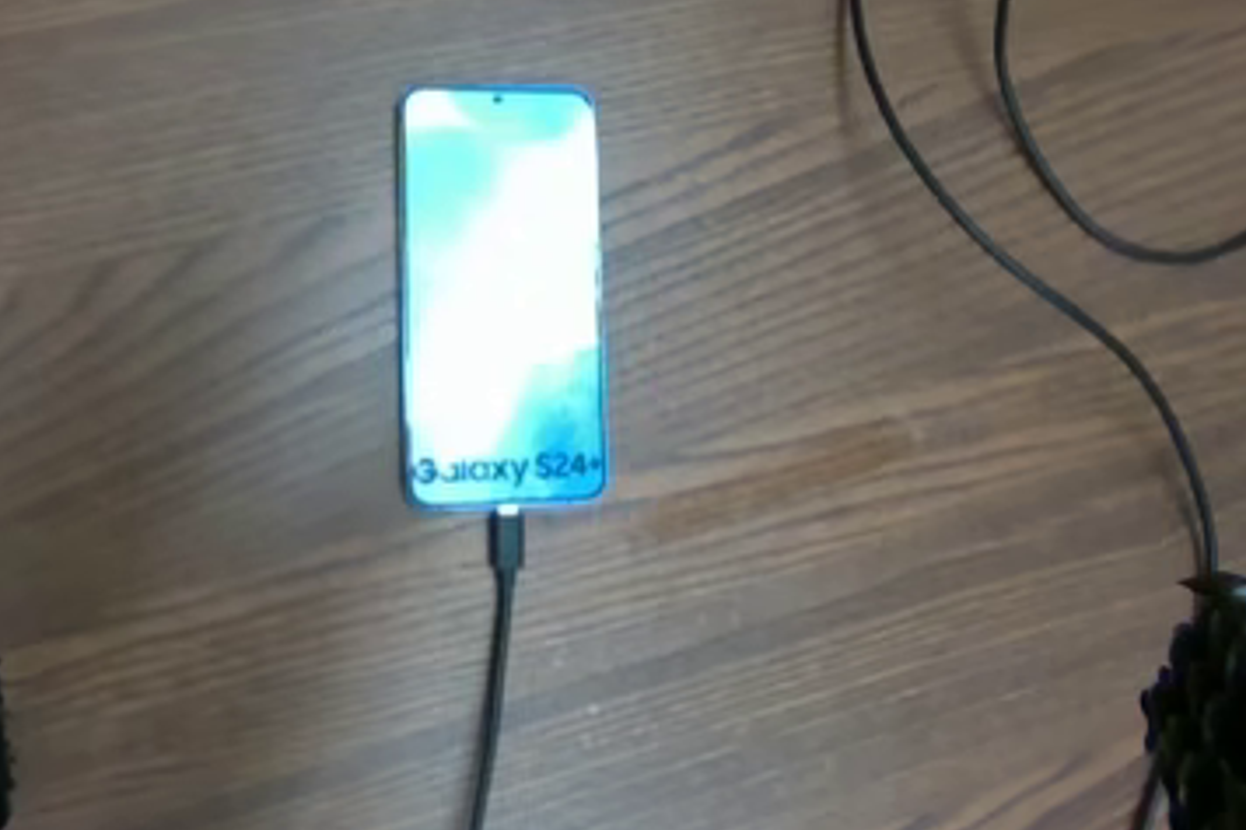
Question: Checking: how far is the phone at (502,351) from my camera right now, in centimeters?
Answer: Estimated at 42.7 centimeters.

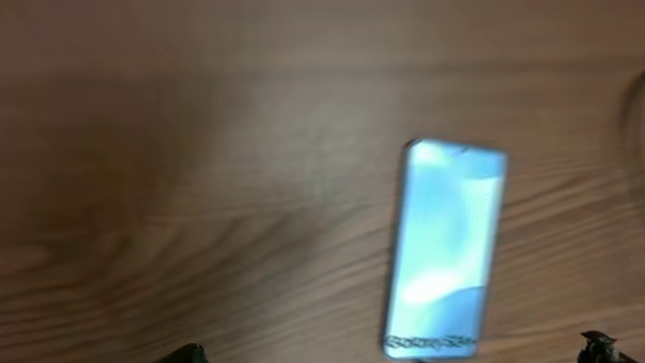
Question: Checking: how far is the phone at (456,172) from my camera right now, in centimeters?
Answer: Estimated at 28.3 centimeters.

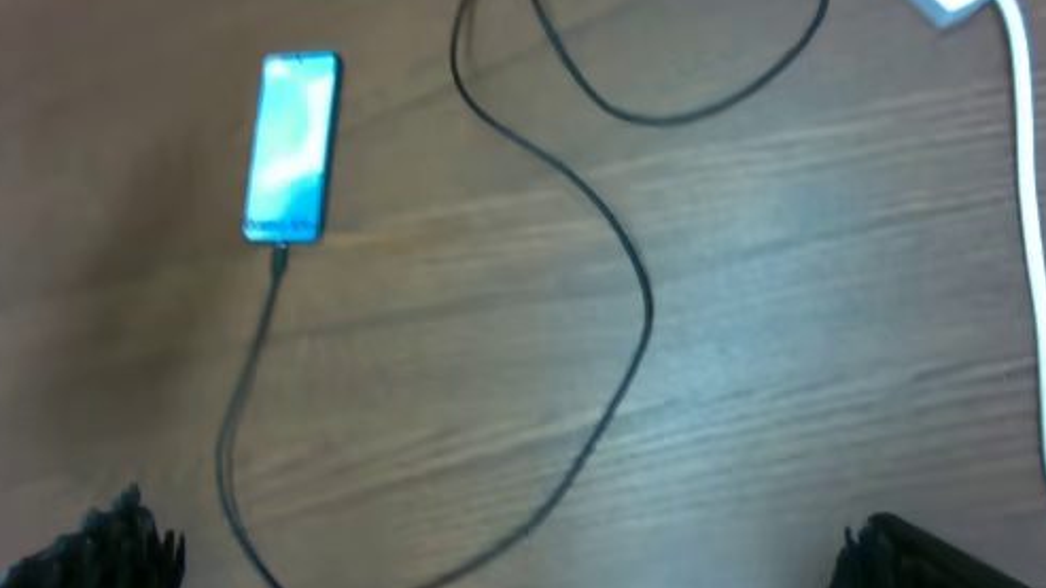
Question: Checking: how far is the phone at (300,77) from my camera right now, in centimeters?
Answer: Estimated at 56.9 centimeters.

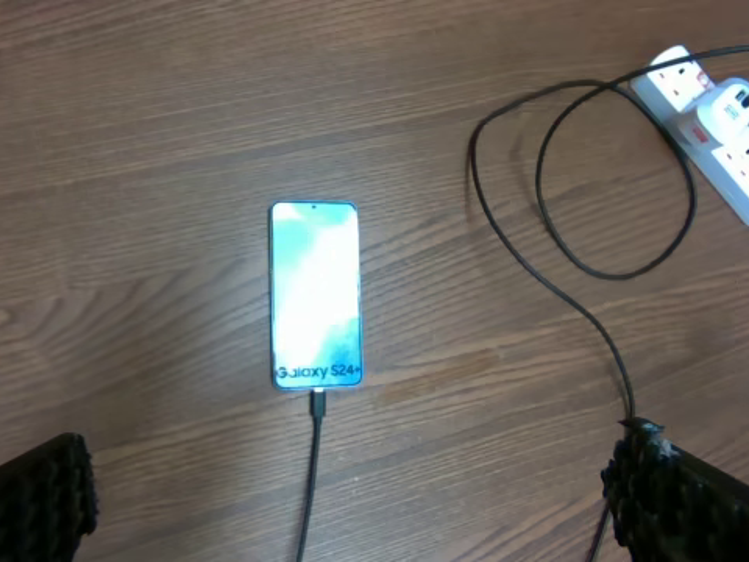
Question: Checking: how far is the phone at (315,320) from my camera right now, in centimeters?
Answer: Estimated at 42.7 centimeters.

